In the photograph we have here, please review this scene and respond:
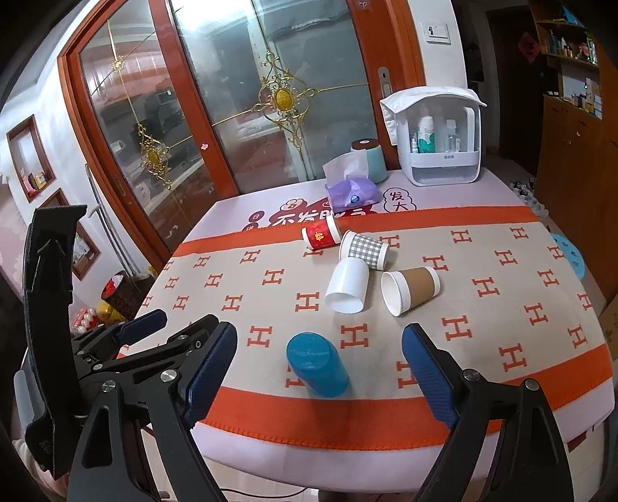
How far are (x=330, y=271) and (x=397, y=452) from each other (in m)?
0.37

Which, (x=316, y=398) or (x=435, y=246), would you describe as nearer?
(x=316, y=398)

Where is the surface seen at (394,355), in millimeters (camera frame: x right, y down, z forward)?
(117, 141, 339)

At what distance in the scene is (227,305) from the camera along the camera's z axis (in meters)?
0.50

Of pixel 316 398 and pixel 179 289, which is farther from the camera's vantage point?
pixel 179 289

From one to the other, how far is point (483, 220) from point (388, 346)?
16.85 inches

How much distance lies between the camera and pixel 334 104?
2.280 ft

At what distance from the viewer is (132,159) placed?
34.25 inches

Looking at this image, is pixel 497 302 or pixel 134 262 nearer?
pixel 497 302

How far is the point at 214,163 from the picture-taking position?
2.800 ft

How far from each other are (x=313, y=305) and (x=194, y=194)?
1004 mm

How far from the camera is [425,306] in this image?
15.16 inches

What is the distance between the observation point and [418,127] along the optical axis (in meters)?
0.56

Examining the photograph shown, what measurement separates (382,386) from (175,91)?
1.11 m

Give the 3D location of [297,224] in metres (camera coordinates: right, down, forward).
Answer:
(-0.061, -0.115, 0.660)

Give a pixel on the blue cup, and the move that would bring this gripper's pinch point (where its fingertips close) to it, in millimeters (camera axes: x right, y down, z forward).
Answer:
[318, 364], offset (-2, 77, 128)

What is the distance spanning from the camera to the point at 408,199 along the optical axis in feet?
2.08

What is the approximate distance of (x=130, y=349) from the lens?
458mm
